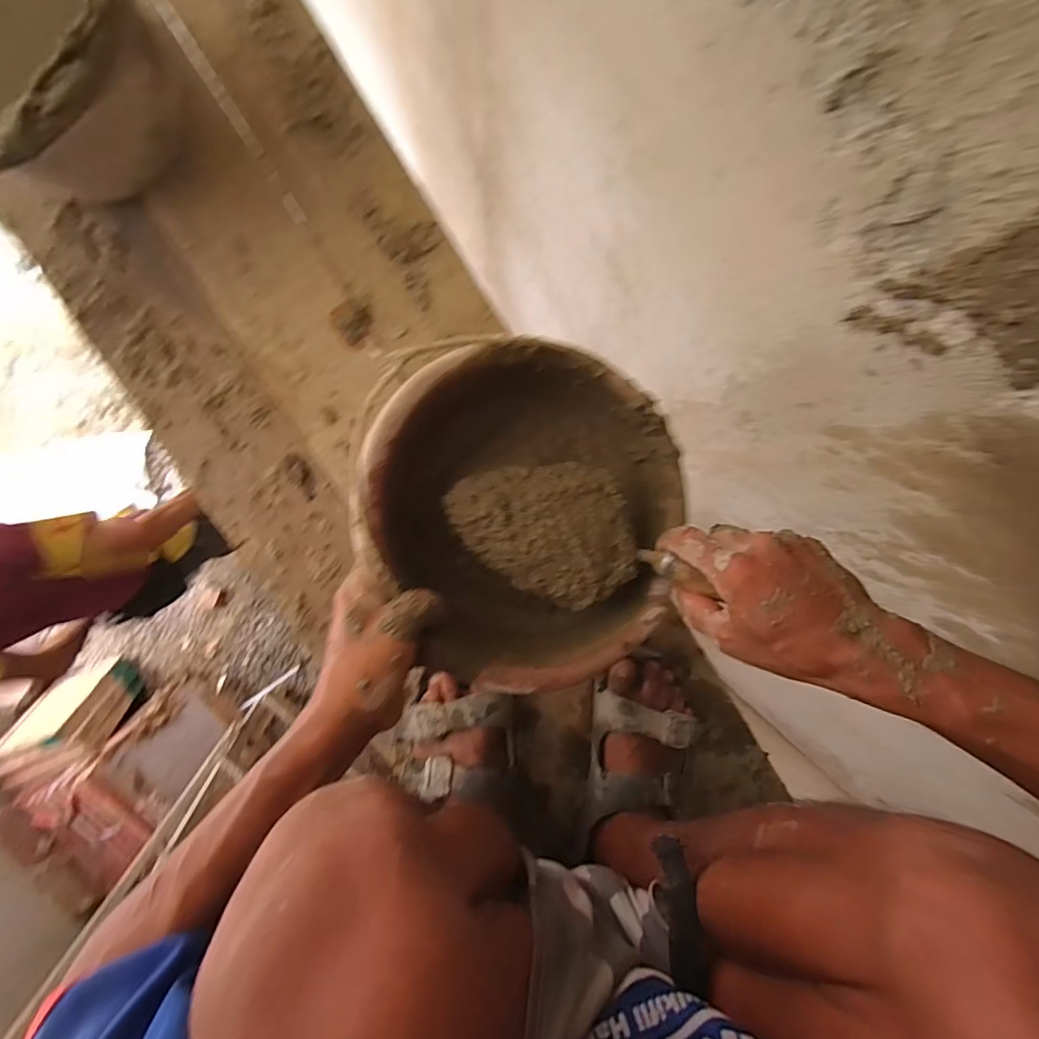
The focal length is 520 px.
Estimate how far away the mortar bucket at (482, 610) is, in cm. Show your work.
Edge pixels: (518, 336), (518, 694)
Physical span ~ 28.5 cm
Span in the image = 694 - 336 = 358 px
Distance = focal length * physical span / span in the image = 520 * 28.5 / 358 = 41.4 cm
